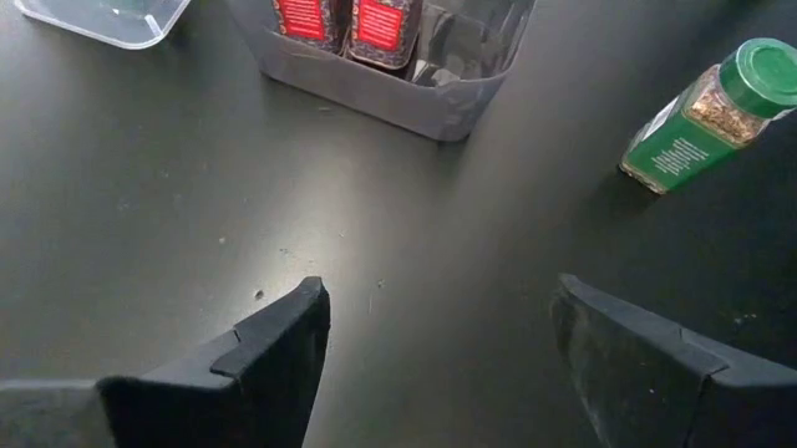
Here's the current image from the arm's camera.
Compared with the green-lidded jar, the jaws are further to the left in the image.
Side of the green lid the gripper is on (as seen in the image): left
